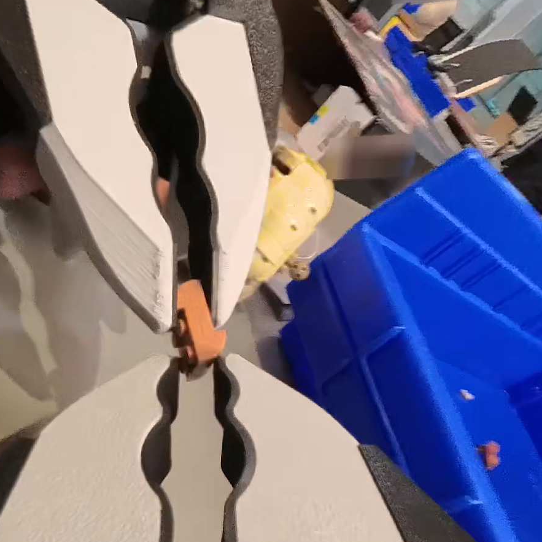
Question: Give me the range from the camera to the spot at <221, 96>.
(1) 70.5 centimeters
(2) 149.3 centimeters
(3) 15.7 centimeters
(4) 33.3 centimeters
Answer: (3) 15.7 centimeters

Question: From the camera, how far is the spot at <401, 321>?
(1) 15.3 centimeters
(2) 22.4 centimeters
Answer: (2) 22.4 centimeters

Question: Ranking the spot at <248, 285> and the spot at <1, 373> by distance from the camera, which comes out farther?
(1) the spot at <248, 285>
(2) the spot at <1, 373>
Answer: (1) the spot at <248, 285>

Question: How far off is the spot at <150, 267> from whoever took this picture?
(1) 4.5 centimeters
(2) 21.0 centimeters
(3) 12.6 centimeters
(4) 7.5 centimeters
Answer: (3) 12.6 centimeters

Question: What distance is the spot at <178, 2> from the camera at?
(1) 4.9 centimeters
(2) 16.6 centimeters
(3) 7.4 centimeters
(4) 11.1 centimeters
Answer: (2) 16.6 centimeters

Question: At what distance from the camera does the spot at <514, 331> appear?
(1) 37.9 centimeters
(2) 65.0 centimeters
(3) 22.1 centimeters
Answer: (1) 37.9 centimeters

